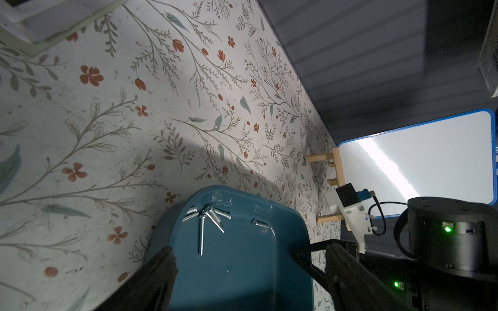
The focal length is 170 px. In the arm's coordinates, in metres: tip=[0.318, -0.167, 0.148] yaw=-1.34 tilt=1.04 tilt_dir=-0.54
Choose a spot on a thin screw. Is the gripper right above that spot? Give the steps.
Thin screw: pixel (216, 211)
Where the gripper would land: (151, 226)
Error right in the image ≈ 0.072 m
Error up in the image ≈ 0.009 m
Image right, in the arm's axes = (cos(yaw), sin(yaw)) = (cos(-1.34), sin(-1.34)) = (0.229, -0.973)
Image up, in the arm's axes = (-sin(yaw), cos(yaw)) = (0.973, 0.229)
Move = error right · image right + error up · image up = 0.072 · (0.229, -0.973) + 0.009 · (0.973, 0.229) = (0.025, -0.068) m
New position = tip + move = (0.318, -0.167) + (0.025, -0.068) = (0.343, -0.235) m
Length of the move = √(0.025² + (-0.068)²) = 0.072 m
Lined up (within 0.02 m)? 0.072 ≥ 0.02, so no
